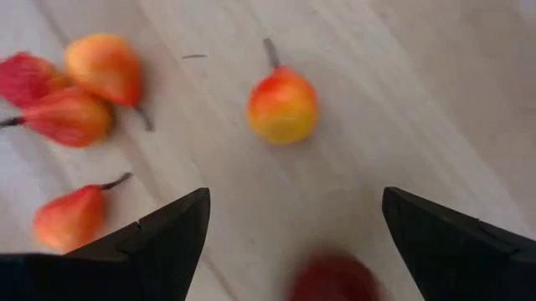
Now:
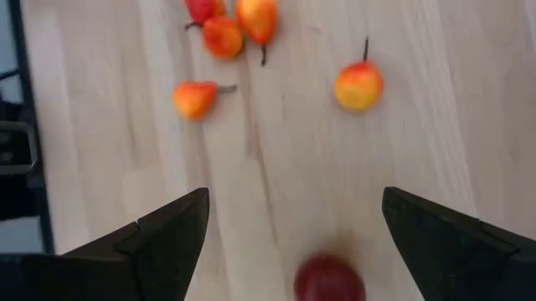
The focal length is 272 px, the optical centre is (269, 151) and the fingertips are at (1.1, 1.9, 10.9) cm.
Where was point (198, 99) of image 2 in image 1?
[78, 216]
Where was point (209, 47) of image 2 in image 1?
[60, 141]
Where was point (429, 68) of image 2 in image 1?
[366, 43]
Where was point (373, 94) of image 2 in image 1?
[308, 111]
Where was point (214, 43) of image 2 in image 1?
[64, 132]
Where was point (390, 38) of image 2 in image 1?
[298, 27]
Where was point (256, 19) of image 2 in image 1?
[102, 78]
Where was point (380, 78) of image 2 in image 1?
[309, 85]
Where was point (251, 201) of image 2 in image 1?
out of view
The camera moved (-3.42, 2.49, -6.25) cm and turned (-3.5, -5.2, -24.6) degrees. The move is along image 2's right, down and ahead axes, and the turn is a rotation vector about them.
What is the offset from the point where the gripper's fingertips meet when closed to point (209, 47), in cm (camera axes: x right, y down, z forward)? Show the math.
Match in image 1: (60, 141)
Lens distortion: small
With the camera's turn undone = (60, 141) rotated by (3.5, 5.2, 24.6) degrees = (119, 49)
Shift in x = 119 - 209 = -90 px
Pixels from centre = 119 - 269 = -150 px
Depth = (focal length · move right - pixels from centre · move ahead) / shift = (272 · (-3.42) - (-150) · (-6.25)) / (-90) = (-930.24 - 937.5) / (-90) = -1867.74 / (-90) = 20.8 cm
Right of the camera = (x - centre x) · depth / focal length = (209 - 269) · 20.8 / 272 = -4.6 cm
Down from the camera = (y - centre y) · depth / focal length = (47 - 151) · 20.8 / 272 = -8.0 cm
Offset = (right, down, depth) - fingertips = (-4.6, -8.0, 20.8) - (1.1, 1.9, 10.9) = (-5.7, -9.9, 9.9) cm
If I closed now, would that point be between the fingertips? no
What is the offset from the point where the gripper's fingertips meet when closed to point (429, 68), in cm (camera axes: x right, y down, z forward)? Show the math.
Match in image 1: (366, 43)
Lens distortion: small, but the shift is too small to rely on once the turn is undone
Depth ≈ 18.3 cm
Right of the camera ≈ 10.9 cm
Down from the camera ≈ -5.7 cm
Offset = (right, down, depth) - fingertips = (10.9, -5.7, 18.3) - (1.1, 1.9, 10.9) = (9.8, -7.6, 7.4) cm
If I closed now, would that point be between the fingertips? no
